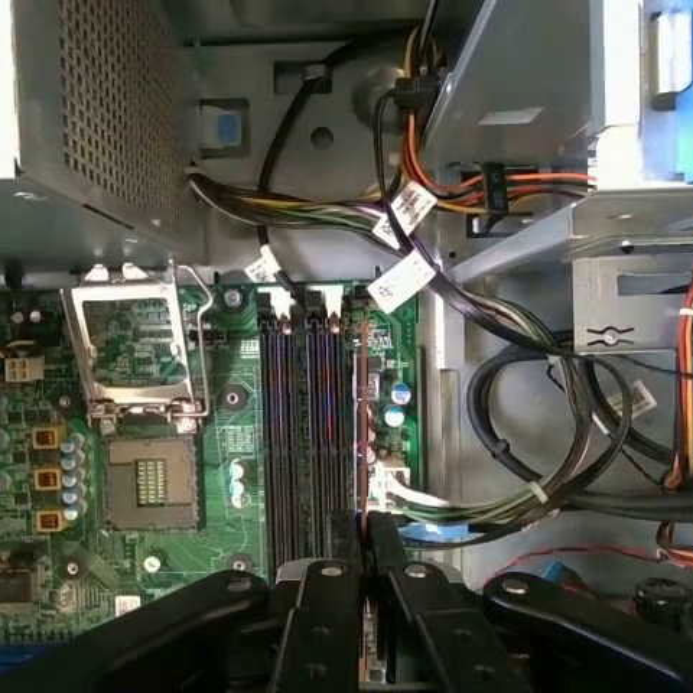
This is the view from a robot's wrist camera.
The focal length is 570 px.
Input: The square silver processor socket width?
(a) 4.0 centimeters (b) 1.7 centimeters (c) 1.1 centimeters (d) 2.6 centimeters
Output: a
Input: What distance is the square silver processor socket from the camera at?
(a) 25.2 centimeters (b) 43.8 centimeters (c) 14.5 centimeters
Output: a
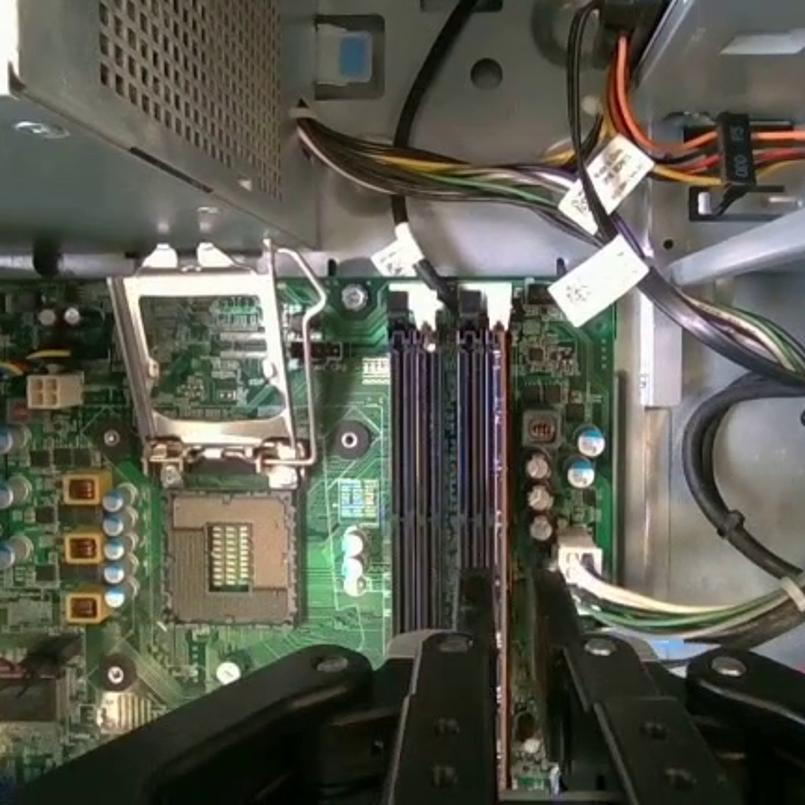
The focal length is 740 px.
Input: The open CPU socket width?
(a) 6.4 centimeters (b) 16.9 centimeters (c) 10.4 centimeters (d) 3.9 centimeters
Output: d
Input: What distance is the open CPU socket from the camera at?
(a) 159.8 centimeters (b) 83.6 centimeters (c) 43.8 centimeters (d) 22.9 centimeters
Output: d
